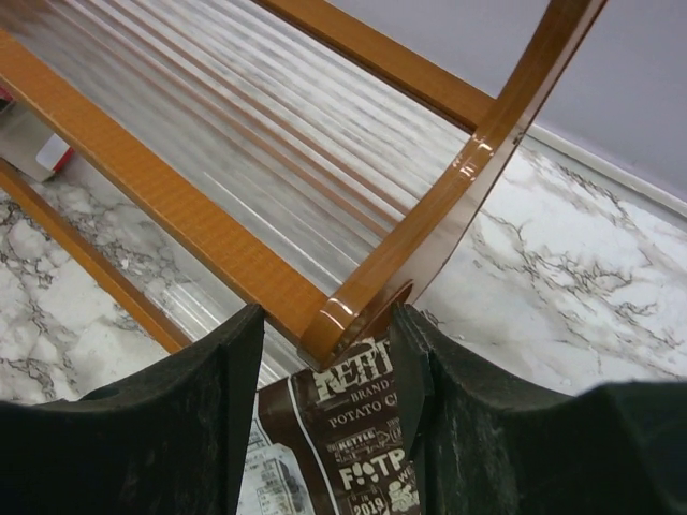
Of pixel (282,188) and pixel (266,494), the camera is closer to pixel (266,494).
Comparing pixel (201,175) with pixel (351,28), the object at greater depth is pixel (201,175).
From the viewpoint of this photo, pixel (611,88) is 34.9 centimeters away.
Relative to the camera, pixel (175,254) is deeper than pixel (247,283) by 17.9 centimeters.
